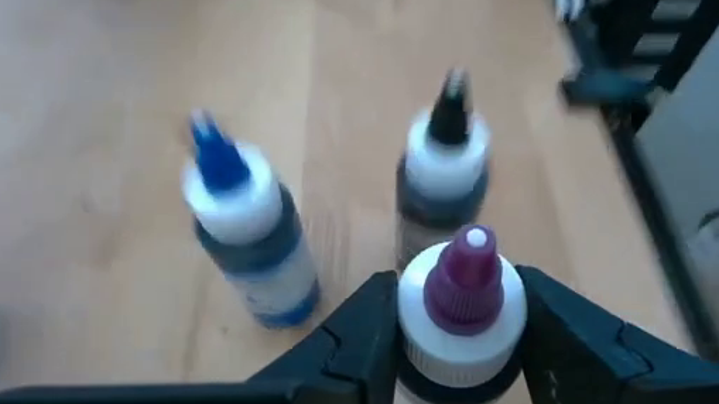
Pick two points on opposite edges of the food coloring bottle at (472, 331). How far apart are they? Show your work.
Physical size ≈ 2.3 cm
Opposite edges: (402, 330), (521, 332)
Size in pixels = √((521 − 402)² + (332 − 330)²) = 119 px
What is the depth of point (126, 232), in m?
0.241
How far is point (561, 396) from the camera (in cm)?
7.8
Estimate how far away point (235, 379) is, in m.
0.201
